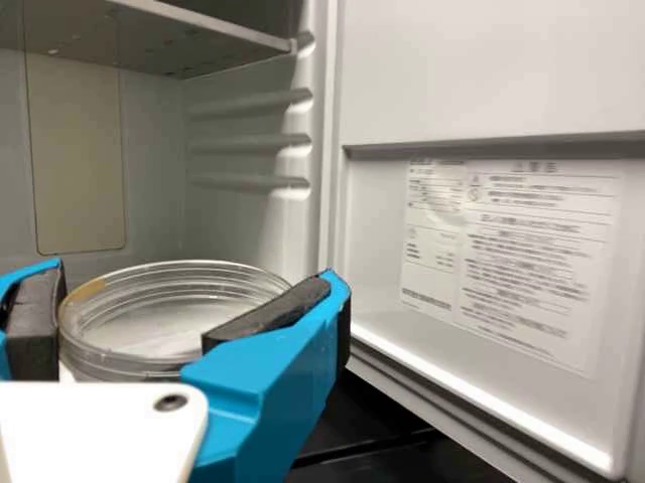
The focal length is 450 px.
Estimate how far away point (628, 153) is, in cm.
24.4
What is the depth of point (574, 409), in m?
0.269
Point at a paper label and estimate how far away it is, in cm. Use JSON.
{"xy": [509, 238], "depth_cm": 30.7}
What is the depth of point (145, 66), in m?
0.601
